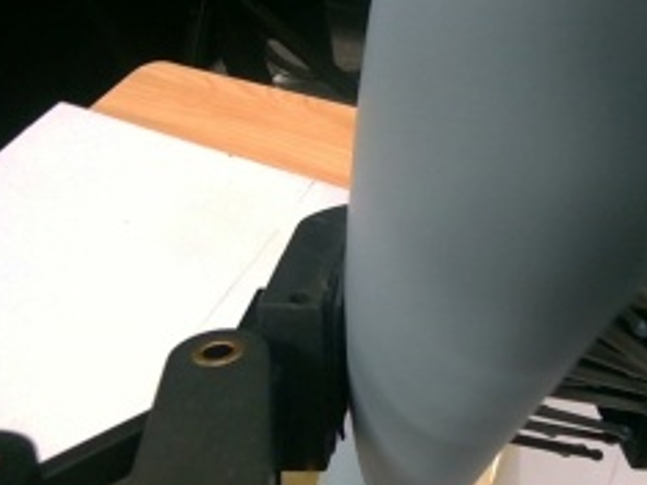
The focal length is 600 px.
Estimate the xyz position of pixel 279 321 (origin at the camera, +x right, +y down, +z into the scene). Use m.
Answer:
(-0.005, 0.010, 0.081)

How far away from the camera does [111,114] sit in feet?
1.891

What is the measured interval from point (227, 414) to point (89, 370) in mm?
336

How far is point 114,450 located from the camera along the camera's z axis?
71 mm

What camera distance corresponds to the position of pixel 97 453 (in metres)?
0.070

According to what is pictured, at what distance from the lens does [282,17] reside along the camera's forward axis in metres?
1.612

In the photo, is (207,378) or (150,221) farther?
(150,221)

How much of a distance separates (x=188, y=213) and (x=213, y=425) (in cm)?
38.8

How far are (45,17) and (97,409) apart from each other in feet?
3.586

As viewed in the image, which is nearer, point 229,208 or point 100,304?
point 100,304

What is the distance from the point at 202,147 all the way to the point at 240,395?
0.437m

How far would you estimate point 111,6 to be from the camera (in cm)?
135.1

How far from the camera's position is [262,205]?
430 mm

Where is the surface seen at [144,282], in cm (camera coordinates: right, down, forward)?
(-11.3, 2.6, 40.8)

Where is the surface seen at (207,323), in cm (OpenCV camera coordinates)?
(-6.7, 4.9, 37.3)

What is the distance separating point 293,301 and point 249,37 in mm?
1597

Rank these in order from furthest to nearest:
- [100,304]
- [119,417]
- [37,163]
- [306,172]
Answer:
[37,163] → [306,172] → [100,304] → [119,417]

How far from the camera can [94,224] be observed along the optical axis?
0.455 m

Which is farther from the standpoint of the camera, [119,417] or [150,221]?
[150,221]

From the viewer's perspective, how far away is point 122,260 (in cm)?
42.4

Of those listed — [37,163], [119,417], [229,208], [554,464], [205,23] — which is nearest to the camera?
[554,464]

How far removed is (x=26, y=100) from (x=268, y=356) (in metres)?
1.319

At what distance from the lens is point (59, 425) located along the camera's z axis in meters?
0.353
